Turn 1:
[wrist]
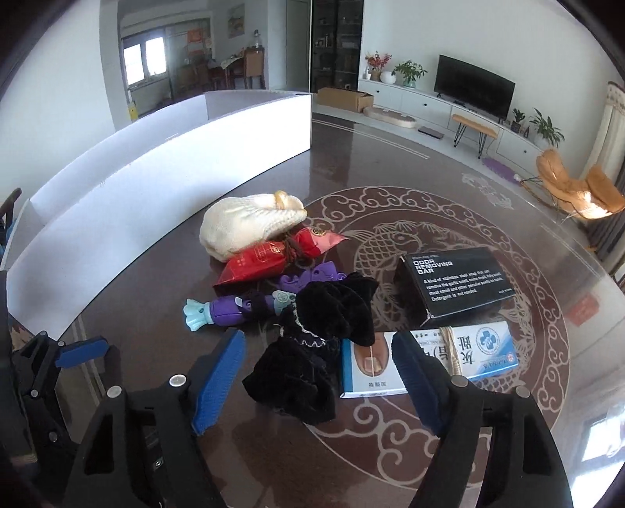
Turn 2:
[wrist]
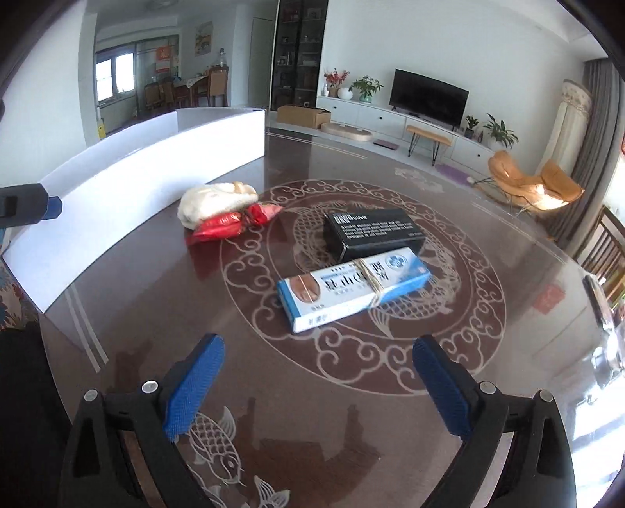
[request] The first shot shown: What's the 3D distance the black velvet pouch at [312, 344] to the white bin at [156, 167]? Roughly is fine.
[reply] 22 centimetres
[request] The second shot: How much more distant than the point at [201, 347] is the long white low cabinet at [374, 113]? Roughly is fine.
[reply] 222 centimetres
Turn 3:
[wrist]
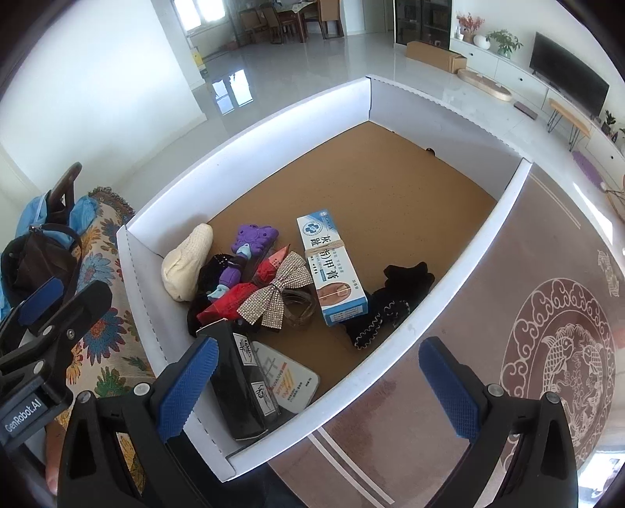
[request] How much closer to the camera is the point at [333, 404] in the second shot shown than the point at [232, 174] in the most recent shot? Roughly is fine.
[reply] 15 centimetres
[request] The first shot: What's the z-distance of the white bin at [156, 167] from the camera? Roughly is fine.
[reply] 19 centimetres
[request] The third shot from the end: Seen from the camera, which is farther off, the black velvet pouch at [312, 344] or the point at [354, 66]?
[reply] the point at [354, 66]
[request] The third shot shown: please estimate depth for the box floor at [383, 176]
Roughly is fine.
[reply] 32 centimetres
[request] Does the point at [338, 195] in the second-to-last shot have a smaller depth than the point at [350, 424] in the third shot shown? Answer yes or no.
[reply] no
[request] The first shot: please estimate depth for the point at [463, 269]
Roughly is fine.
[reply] 17 centimetres
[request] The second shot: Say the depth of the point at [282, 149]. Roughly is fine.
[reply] 47 centimetres
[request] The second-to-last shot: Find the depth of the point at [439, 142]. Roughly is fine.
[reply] 206 centimetres
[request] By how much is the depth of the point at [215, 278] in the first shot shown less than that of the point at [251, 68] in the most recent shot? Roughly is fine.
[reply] 184 centimetres
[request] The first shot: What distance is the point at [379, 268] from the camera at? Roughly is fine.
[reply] 21 centimetres
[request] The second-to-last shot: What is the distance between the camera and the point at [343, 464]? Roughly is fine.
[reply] 12 centimetres
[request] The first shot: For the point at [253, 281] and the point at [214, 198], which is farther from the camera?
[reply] the point at [214, 198]
